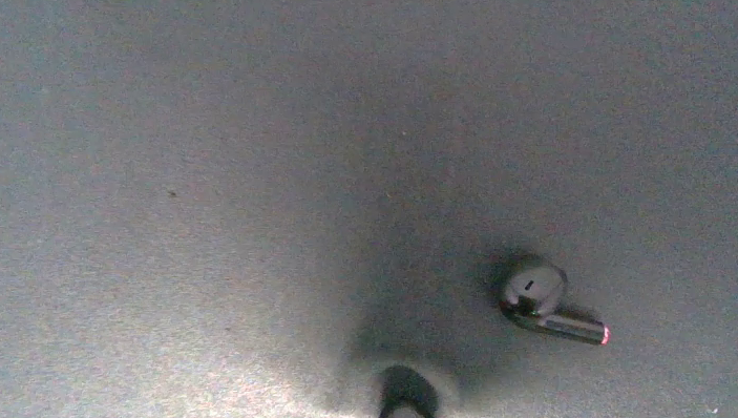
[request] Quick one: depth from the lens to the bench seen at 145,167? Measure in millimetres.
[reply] ~126 millimeters
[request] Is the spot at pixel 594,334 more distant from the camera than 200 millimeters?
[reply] No
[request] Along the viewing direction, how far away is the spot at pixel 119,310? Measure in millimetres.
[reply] ~129 millimeters
